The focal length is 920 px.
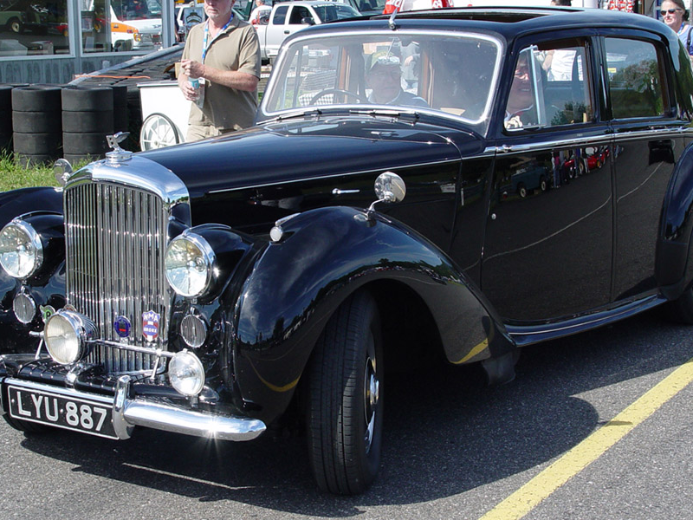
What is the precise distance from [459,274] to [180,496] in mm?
1316

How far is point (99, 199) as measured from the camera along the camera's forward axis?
10.9 ft

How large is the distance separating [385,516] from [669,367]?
209 cm

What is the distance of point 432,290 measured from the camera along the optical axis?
11.1 feet

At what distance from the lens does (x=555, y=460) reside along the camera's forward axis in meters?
3.53

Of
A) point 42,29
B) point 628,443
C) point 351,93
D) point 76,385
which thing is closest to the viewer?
point 76,385

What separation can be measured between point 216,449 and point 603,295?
209 centimetres

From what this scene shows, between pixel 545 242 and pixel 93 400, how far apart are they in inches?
86.0

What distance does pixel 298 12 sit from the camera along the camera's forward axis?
24.7m

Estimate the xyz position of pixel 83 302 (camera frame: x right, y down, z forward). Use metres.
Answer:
(-0.97, 0.16, 3.40)

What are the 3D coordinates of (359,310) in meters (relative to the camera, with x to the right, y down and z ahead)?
(0.04, 0.17, 3.14)

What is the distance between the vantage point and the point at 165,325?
317 centimetres

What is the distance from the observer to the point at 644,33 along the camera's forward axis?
15.9ft

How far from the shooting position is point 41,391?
3.11m

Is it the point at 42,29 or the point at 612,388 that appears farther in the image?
the point at 42,29

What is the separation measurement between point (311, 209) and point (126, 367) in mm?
915

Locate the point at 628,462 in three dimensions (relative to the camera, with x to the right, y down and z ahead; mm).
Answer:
(1071, 768, 3507)

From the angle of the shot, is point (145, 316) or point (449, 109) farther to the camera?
point (449, 109)

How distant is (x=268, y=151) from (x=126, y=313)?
34.3 inches

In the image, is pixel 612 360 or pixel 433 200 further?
pixel 612 360

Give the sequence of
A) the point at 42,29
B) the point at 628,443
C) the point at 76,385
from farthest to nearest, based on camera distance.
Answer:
the point at 42,29 > the point at 628,443 > the point at 76,385

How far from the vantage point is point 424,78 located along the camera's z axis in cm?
424

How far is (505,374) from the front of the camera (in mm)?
3778
